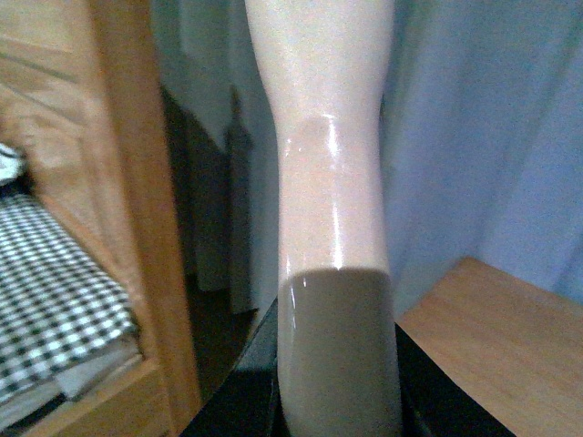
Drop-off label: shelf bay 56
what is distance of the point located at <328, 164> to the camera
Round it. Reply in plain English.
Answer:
The depth is 3 inches.
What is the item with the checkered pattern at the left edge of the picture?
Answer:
It is a black and white checkered cloth or bedding on a wooden frame.
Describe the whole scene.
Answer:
A long, smooth, pale pinkish-beige object rises through the middle of the view, close to the camera, with dark parts around its lower end. Behind it are a wooden frame with checkered fabric on the left, pale bluish hanging fabric, and a flat brown wooden surface on the right.
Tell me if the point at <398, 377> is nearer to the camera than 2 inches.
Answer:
nope
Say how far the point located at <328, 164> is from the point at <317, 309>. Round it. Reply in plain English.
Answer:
Straight line: 1 inch.
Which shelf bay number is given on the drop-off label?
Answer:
The label gives shelf bay 56.
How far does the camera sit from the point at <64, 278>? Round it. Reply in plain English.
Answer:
I'd estimate 21 inches.
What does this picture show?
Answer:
It shows a close-up of a long, pale, smooth object in front of a room with wooden furniture, checkered fabric and a light bluish backdrop.
